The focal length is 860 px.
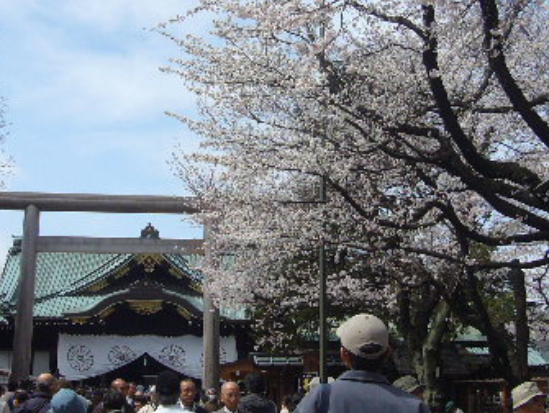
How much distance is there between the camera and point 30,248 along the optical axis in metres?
22.5

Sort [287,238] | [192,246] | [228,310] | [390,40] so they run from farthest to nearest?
1. [228,310]
2. [192,246]
3. [287,238]
4. [390,40]

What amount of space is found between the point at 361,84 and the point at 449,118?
510 centimetres

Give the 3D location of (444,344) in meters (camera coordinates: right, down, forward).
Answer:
(5.35, 4.33, 27.33)

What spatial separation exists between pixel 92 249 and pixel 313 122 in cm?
1157

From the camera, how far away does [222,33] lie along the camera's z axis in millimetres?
13959

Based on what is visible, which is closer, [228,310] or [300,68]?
[300,68]

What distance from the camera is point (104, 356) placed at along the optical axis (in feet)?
94.0

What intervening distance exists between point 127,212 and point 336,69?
32.9 ft

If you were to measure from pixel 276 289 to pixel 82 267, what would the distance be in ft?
44.7

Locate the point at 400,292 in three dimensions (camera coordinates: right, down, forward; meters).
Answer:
(2.75, 1.87, 18.94)

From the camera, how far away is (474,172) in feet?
31.2

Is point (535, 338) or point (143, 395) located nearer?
point (143, 395)

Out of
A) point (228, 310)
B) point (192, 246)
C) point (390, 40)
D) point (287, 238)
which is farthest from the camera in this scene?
point (228, 310)

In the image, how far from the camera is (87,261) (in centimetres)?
3261

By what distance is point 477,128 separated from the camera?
14.2 meters

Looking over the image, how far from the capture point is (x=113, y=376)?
29.3 m

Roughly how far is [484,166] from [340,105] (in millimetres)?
3195

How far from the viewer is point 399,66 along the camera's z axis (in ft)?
44.6

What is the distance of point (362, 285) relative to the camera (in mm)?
19585

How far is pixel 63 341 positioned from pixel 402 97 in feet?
62.8

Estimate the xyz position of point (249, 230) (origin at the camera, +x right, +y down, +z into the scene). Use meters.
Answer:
(-0.49, 0.47, 17.36)
